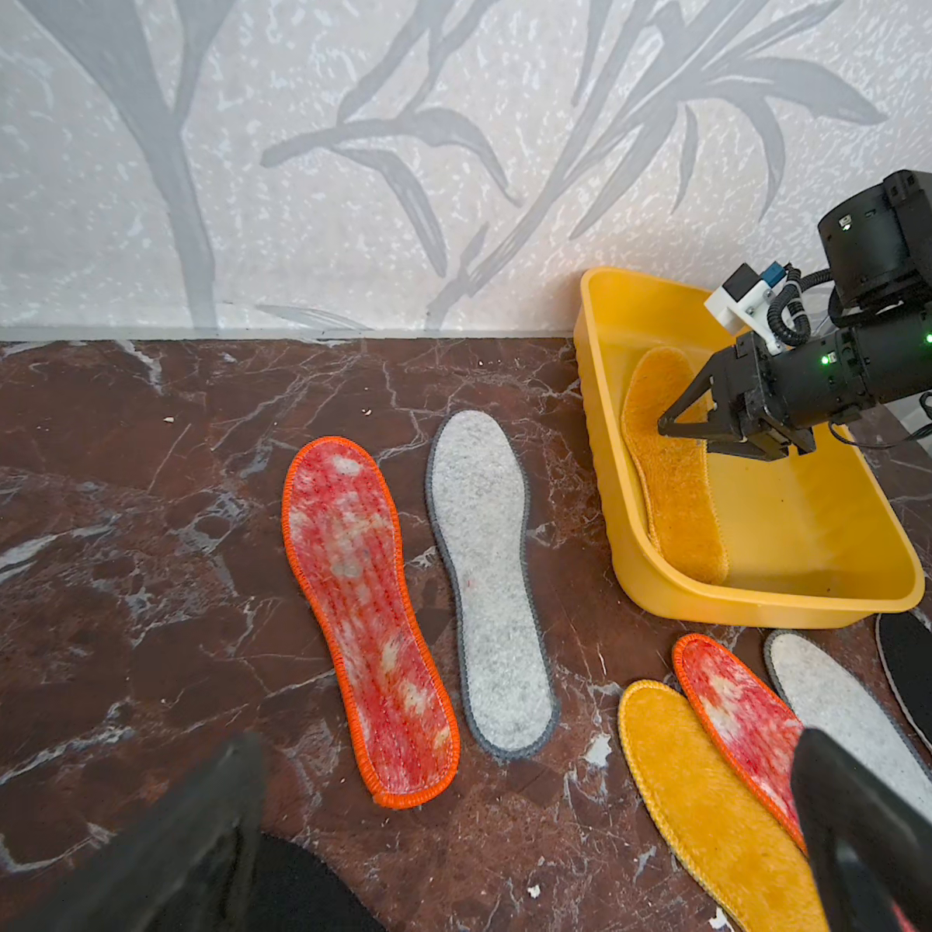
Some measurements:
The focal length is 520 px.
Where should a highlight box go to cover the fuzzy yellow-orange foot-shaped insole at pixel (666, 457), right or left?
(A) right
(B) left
A
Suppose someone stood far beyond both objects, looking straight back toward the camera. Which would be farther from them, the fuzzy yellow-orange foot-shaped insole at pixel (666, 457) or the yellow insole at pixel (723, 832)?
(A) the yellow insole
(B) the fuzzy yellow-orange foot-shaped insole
A
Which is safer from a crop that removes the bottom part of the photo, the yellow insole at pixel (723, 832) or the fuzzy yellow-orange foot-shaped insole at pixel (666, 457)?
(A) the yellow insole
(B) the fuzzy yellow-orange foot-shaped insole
B
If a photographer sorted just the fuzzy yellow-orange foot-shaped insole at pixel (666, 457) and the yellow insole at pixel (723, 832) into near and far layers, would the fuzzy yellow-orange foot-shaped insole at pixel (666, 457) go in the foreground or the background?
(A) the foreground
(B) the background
B
